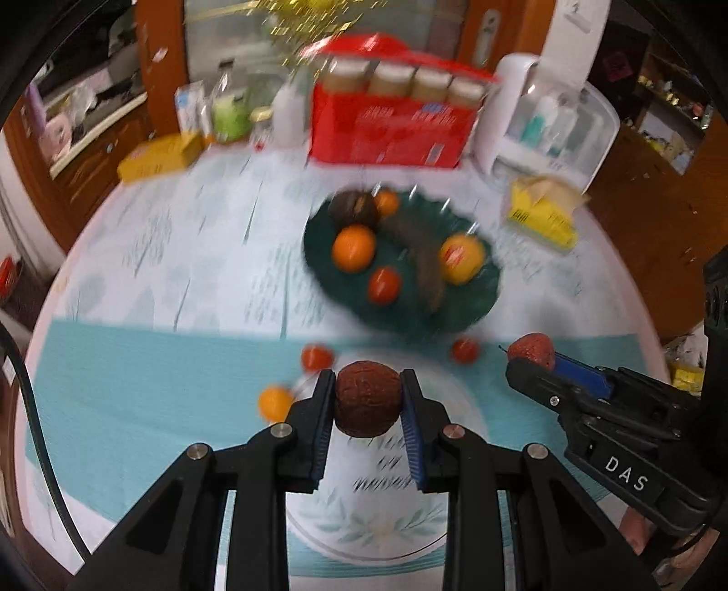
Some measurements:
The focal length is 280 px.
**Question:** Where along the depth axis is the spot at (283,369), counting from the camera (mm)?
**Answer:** Roughly 247 mm

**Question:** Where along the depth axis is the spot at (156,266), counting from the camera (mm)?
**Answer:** Roughly 291 mm

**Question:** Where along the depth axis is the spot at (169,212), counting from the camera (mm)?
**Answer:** Roughly 346 mm

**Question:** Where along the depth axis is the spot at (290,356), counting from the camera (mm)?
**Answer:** Roughly 255 mm

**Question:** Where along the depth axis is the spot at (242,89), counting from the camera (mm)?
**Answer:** Roughly 385 mm

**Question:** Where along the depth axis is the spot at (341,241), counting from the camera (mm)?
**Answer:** Roughly 288 mm

